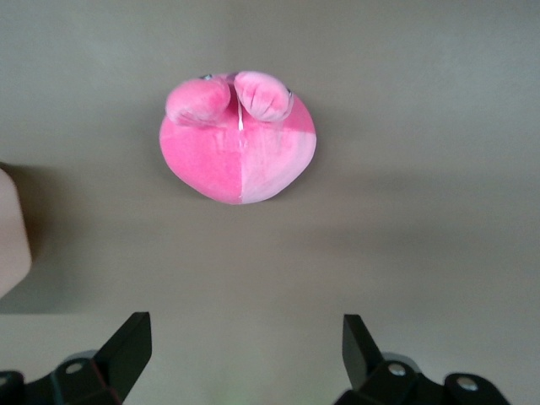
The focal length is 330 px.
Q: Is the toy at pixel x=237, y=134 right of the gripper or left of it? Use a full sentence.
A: Relative to the gripper, the toy at pixel x=237, y=134 is on the left.
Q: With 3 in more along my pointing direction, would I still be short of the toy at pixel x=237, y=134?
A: yes
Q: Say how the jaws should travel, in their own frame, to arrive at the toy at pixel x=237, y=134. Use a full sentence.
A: It's 0.8 in to the left, 4.3 in up and 6.7 in forward.
